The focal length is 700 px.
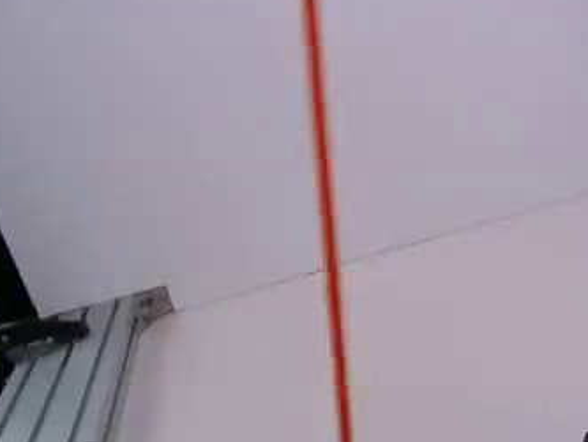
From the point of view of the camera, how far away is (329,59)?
792mm

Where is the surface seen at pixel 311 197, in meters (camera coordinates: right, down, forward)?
(0.023, -0.029, 0.843)

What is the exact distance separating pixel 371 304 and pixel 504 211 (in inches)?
9.36

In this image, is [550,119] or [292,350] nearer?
[292,350]

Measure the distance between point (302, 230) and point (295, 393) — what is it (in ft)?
0.835

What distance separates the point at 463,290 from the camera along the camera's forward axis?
2.425 ft

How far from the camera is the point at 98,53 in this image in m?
0.768

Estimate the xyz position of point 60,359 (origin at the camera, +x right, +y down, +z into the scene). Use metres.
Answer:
(-0.251, 0.150, 0.766)

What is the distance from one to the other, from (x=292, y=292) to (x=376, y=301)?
4.69 inches

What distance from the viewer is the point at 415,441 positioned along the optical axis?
545mm

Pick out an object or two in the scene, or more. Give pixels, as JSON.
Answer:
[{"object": "cable tie", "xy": [320, 144]}]

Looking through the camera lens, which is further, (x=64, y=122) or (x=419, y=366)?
(x=64, y=122)

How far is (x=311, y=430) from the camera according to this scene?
0.594 metres

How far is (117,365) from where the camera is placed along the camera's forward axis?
2.399 ft

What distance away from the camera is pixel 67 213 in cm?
82.5

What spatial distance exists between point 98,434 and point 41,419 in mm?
73

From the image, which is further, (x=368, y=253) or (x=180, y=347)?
(x=368, y=253)

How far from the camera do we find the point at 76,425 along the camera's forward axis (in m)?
0.641
